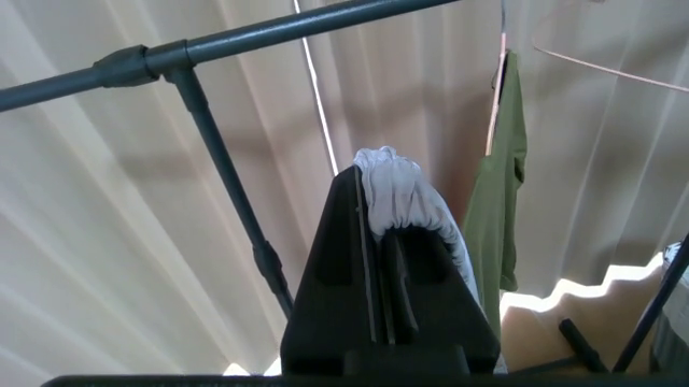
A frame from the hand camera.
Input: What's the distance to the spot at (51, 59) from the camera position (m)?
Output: 0.480 metres.
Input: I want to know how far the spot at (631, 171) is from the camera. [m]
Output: 0.816 metres.
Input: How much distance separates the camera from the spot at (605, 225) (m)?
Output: 0.921 metres.
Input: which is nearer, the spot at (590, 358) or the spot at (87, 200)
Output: The spot at (87, 200).
